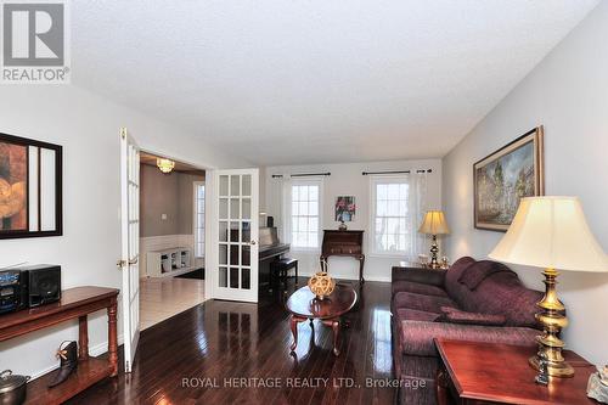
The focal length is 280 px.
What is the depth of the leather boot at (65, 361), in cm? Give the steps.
Edges: (67, 340), (56, 386)
Real size ≈ 36.4 cm
Size in pixels = sqrt((67 - 56)^2 + (386 - 340)^2) = 47 px
Distance from the camera = focal length * real size / size in pixels = 280 * 36.4 / 47 = 216.9 cm
